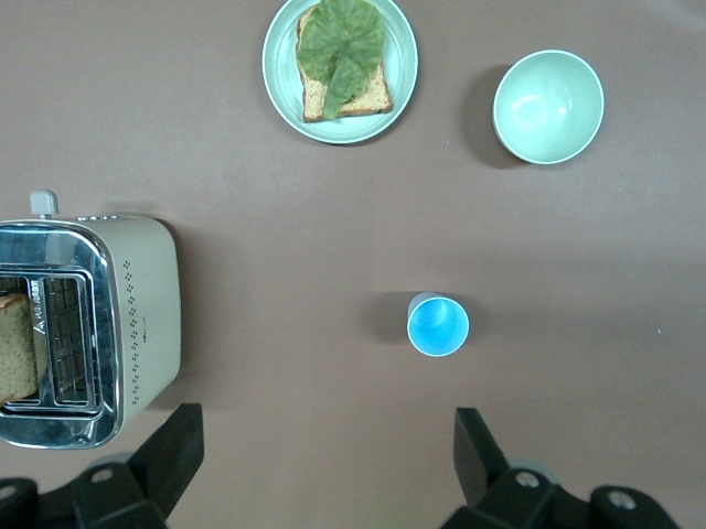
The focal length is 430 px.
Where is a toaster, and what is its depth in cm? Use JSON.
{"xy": [96, 276], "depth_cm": 43.4}
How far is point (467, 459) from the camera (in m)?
0.134
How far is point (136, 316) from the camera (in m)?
0.482
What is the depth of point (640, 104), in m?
0.570
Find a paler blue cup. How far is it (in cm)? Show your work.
Position in the image: (437, 320)
Opposite edges: (407, 324), (469, 324)
Span in the image = 469 − 407 = 62 px
Actual span ≈ 8.1 cm
Depth = focal length × actual span ÷ span in the image = 430 × 8.1 ÷ 62 = 56.2 cm
